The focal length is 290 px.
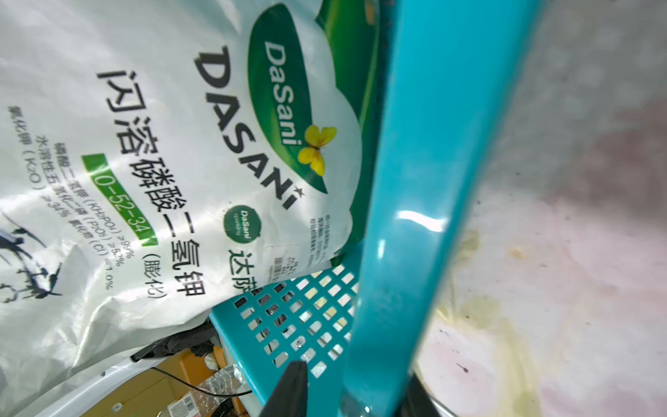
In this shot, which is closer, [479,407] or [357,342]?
[357,342]

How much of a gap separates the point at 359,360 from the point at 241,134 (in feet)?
0.32

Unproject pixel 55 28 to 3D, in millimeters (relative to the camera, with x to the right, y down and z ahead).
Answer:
(-97, -59, 106)

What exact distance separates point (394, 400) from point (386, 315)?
2.5 centimetres

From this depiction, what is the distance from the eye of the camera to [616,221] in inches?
4.25

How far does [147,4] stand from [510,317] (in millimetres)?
209

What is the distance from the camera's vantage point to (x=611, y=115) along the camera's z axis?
0.10 metres

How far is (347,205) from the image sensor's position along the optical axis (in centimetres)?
16.4

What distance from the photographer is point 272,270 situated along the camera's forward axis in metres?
0.16

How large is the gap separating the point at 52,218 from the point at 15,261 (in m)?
0.03

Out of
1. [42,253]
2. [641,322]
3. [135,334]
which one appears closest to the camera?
[641,322]

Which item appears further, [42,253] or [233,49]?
[42,253]

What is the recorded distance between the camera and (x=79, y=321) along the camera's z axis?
6.28 inches

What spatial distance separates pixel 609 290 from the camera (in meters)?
0.12

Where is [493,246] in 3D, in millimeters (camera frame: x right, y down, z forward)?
(83, 18, 149)

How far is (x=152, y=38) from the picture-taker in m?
0.11

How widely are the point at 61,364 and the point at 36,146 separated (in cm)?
11.8

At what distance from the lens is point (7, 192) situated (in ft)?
0.40

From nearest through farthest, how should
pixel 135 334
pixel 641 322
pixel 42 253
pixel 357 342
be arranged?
pixel 357 342
pixel 641 322
pixel 42 253
pixel 135 334

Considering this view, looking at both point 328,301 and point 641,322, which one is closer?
point 641,322

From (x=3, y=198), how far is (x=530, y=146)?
8.54 inches

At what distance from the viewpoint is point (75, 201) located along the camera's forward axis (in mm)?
128

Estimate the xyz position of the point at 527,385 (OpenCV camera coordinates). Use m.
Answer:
(0.107, 0.091, 0.158)
